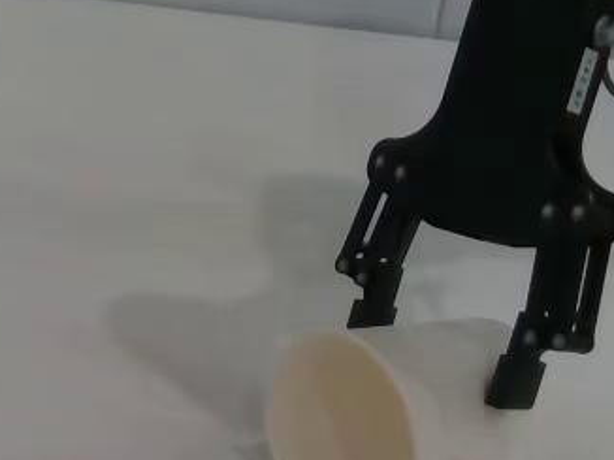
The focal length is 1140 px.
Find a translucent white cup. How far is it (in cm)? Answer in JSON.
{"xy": [381, 427], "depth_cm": 37.9}
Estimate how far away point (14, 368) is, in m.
0.479
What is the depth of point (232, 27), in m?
0.868
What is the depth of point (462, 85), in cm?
39.0
